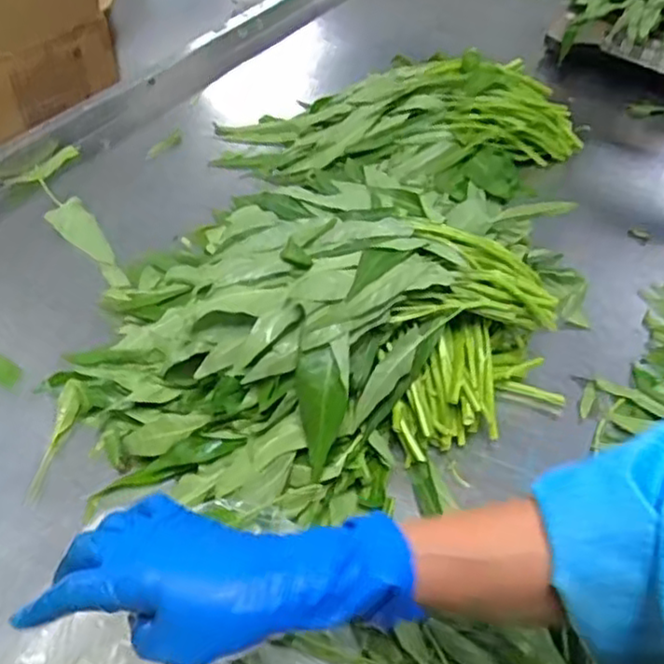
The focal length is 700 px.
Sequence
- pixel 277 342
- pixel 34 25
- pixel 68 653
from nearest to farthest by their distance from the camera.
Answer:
pixel 68 653
pixel 277 342
pixel 34 25

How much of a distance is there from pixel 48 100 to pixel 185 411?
120.6 centimetres

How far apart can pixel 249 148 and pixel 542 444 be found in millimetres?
520

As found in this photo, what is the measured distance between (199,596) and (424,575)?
114 mm

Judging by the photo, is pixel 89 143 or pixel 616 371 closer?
pixel 616 371

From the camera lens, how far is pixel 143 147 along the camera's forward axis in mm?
924

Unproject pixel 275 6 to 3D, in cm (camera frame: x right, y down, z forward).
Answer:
(-8.8, -50.6, 108.9)

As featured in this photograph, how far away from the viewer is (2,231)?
0.810 metres

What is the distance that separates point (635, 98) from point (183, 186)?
672mm

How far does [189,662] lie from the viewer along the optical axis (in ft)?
1.130

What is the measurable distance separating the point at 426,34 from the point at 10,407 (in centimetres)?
104.6

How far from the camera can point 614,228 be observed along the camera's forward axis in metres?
0.864

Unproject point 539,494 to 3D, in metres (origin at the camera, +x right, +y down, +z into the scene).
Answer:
(0.111, 0.087, 0.374)

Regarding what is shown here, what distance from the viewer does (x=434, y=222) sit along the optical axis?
2.059ft

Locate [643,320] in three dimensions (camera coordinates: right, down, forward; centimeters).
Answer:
(33.5, -1.3, 75.3)

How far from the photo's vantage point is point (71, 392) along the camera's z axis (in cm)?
63.4

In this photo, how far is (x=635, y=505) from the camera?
0.338 m

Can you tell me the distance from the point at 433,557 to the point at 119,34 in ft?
5.633

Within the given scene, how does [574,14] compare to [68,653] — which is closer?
[68,653]

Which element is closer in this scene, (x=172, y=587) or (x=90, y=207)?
(x=172, y=587)

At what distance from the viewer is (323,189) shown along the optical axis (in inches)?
28.10

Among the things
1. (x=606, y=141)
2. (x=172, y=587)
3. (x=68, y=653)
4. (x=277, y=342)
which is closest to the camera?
(x=172, y=587)

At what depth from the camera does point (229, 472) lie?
56.8 cm
